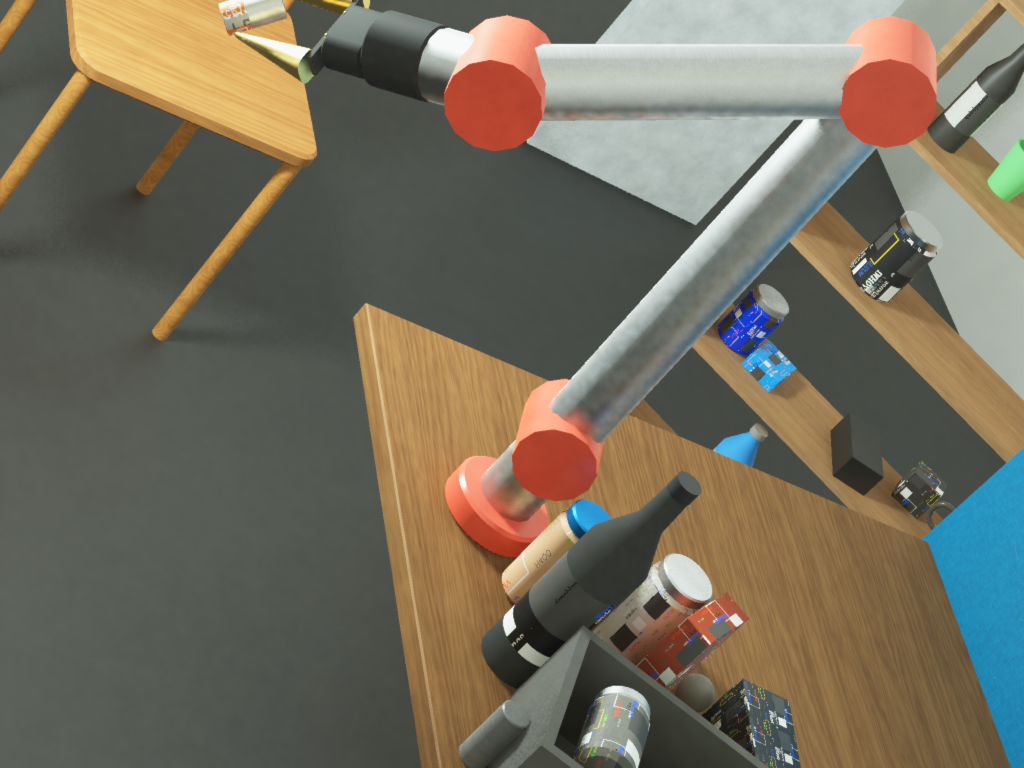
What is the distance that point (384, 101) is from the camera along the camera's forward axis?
5100mm

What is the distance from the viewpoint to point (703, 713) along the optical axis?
8.675ft

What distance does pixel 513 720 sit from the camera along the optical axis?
2300 mm

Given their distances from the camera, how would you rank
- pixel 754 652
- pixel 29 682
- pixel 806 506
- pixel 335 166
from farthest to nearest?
pixel 335 166 > pixel 29 682 > pixel 806 506 > pixel 754 652

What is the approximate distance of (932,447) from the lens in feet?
18.410

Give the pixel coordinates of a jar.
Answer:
(656, 607)

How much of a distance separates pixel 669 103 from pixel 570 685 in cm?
56.9

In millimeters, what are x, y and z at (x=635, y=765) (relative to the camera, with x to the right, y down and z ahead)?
(119, 367, 2293)

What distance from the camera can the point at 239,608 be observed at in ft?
12.204

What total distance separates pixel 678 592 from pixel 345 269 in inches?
85.38

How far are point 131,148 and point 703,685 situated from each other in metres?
2.144

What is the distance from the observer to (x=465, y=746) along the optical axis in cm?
233.4

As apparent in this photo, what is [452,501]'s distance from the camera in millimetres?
2599

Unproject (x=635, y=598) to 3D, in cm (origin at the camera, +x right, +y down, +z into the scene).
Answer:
(13.1, 22.7, 252.6)

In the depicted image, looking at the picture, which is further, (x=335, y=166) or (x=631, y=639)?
(x=335, y=166)

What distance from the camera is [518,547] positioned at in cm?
260.0

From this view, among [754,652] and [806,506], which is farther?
[806,506]

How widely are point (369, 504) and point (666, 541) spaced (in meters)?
1.343
